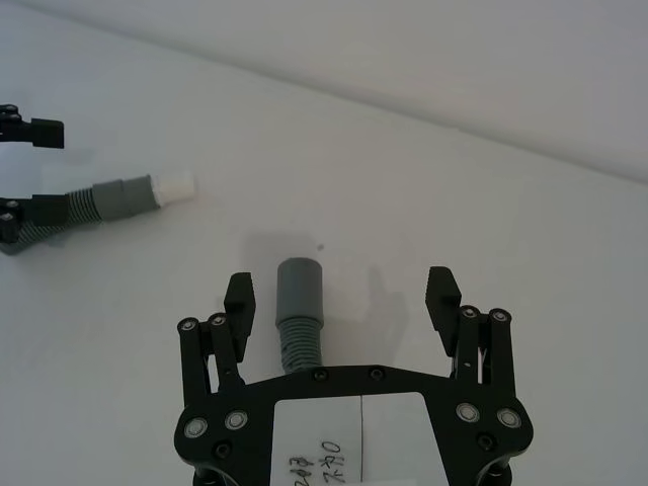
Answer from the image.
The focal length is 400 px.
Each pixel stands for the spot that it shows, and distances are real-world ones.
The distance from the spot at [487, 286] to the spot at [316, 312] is 0.116 metres.
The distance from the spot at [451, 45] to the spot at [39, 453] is 0.393 metres.
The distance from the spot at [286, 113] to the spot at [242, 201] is 0.109 metres.
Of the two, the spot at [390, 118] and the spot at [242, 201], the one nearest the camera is the spot at [242, 201].
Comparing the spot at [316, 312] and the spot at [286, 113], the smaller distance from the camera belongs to the spot at [316, 312].
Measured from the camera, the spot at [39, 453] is 0.218 metres away.
